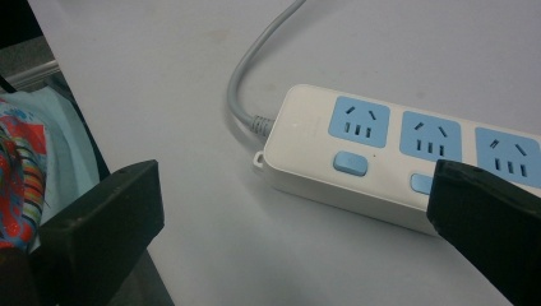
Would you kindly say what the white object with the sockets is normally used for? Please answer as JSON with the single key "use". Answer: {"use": "supplying electricity to several plugged-in devices"}
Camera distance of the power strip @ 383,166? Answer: around 15.6 cm
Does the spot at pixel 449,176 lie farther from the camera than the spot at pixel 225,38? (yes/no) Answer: no
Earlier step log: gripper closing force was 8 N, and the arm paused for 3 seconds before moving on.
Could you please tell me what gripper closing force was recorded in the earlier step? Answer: 8 N
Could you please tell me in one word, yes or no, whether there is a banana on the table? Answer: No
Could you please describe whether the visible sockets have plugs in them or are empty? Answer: They are empty.
